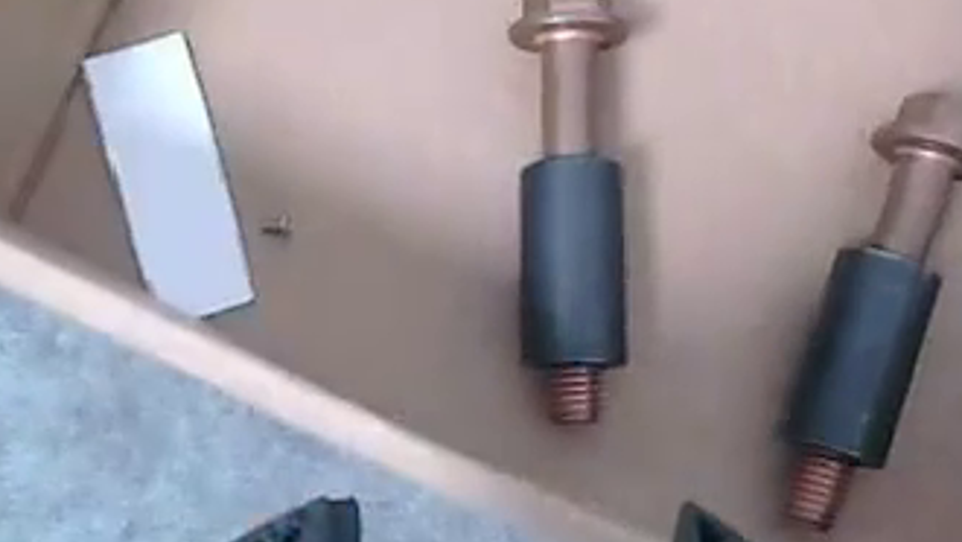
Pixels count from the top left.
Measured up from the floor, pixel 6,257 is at 6.7 centimeters.
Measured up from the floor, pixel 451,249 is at 0.0 centimeters.
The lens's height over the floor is 23.1 centimeters.
